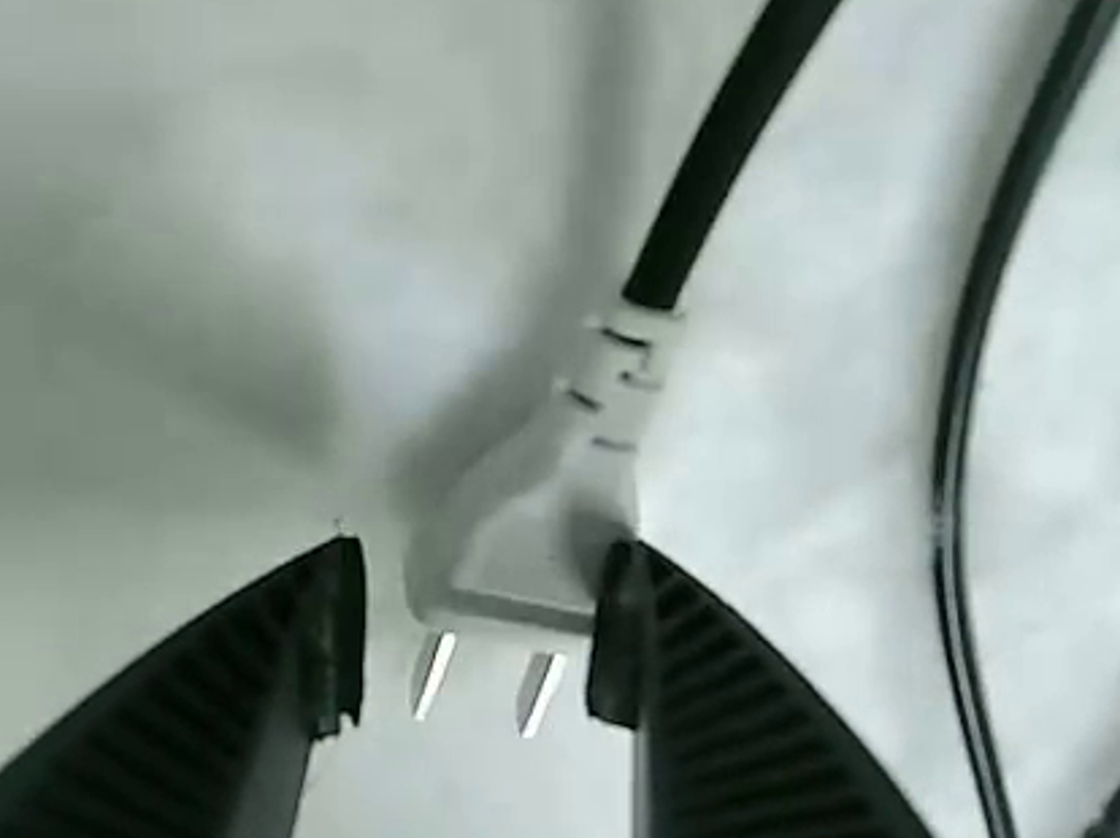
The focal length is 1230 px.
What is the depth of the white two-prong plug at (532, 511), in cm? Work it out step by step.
Actual size ≈ 1.7 cm
Edges: (458, 481), (611, 543)
Size in the image = √((611 − 458)² + (543 − 481)²) = 165 px
Depth = focal length × actual size ÷ size in the image = 1230 × 1.7 ÷ 165 = 12.7 cm
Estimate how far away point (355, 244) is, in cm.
12.3
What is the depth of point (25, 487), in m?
0.139
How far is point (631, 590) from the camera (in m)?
0.118
